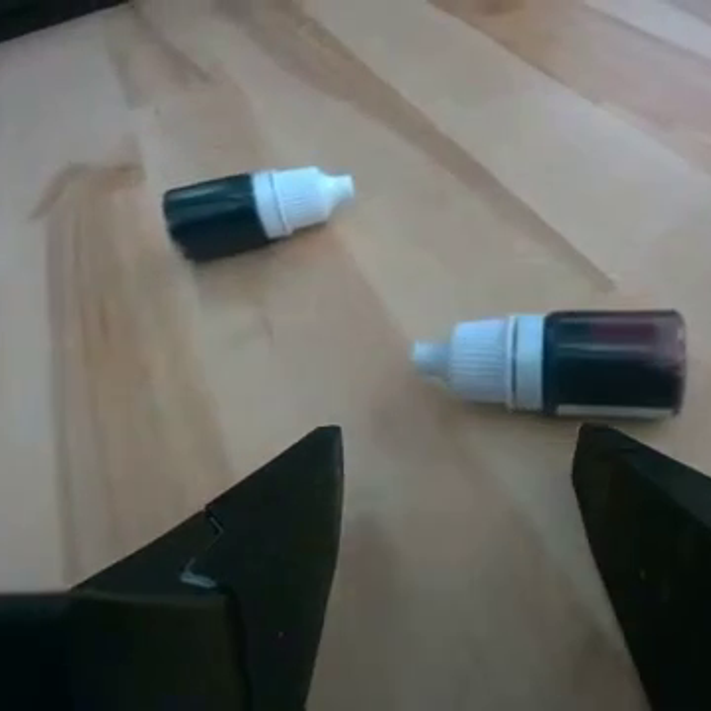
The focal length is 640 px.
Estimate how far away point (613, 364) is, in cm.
9.8
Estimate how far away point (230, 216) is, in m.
0.148
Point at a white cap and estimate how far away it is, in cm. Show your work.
Position in the image: (297, 194)
Endpoints: (301, 168), (307, 225)
Span in pixels = sqrt((307 - 301)^2 + (225 - 168)^2) = 57 px
Physical span ≈ 1.4 cm
Depth = focal length * physical span / span in pixels = 640 * 1.4 / 57 = 15.7 cm
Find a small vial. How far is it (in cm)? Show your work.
Position in the image: (565, 364)
Endpoints: (415, 364), (686, 364)
Span in pixels = 686 - 415 = 271 px
Physical span ≈ 4.5 cm
Depth = focal length * physical span / span in pixels = 640 * 4.5 / 271 = 10.6 cm
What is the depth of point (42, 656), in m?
0.035
